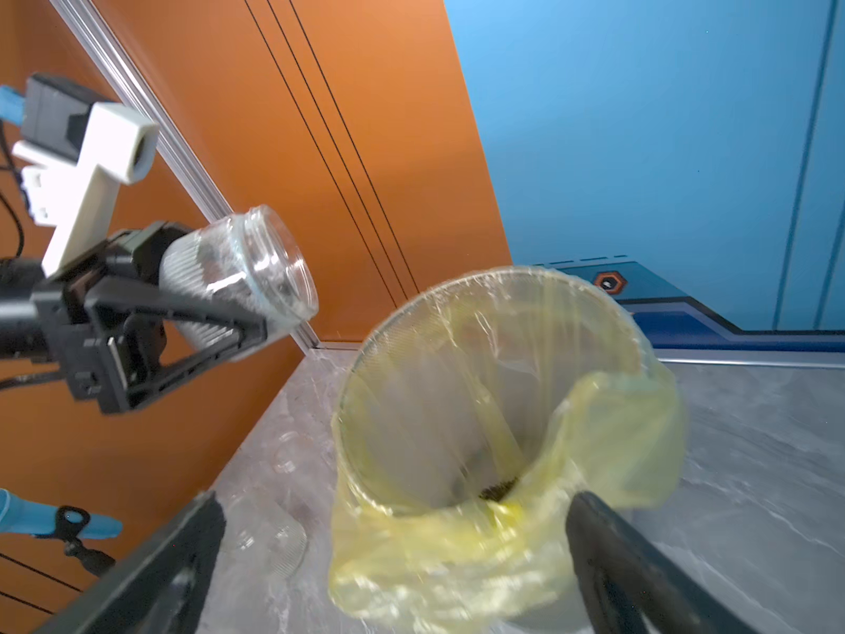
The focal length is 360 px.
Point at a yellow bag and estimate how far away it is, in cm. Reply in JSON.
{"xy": [512, 403], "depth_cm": 43.1}
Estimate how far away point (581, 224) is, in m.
0.510
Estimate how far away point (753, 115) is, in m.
0.366
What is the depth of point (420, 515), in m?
0.226
